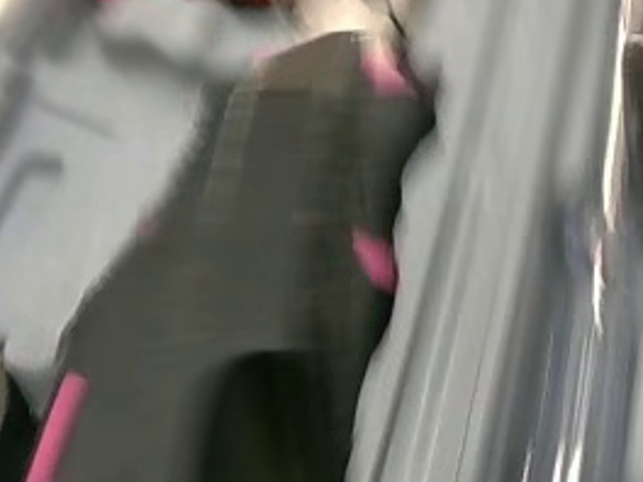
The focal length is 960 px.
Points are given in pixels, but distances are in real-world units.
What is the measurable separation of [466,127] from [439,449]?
2.14 inches

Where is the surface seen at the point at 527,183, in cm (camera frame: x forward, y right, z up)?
(14.8, 3.2, 0.9)

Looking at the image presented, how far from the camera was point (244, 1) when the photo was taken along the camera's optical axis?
200mm

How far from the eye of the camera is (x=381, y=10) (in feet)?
0.602

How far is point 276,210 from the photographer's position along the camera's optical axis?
0.216 ft

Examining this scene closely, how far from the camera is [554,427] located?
0.136m

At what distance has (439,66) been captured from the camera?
0.572ft

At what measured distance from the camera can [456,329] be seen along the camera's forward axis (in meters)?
0.149

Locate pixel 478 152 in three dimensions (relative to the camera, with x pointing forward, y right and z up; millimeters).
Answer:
(159, 26, 15)

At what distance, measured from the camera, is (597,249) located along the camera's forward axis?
0.468 ft

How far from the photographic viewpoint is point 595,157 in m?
0.147

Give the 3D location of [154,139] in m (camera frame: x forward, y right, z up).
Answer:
(0.209, -0.035, 0.022)

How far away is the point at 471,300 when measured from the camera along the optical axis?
0.149 metres
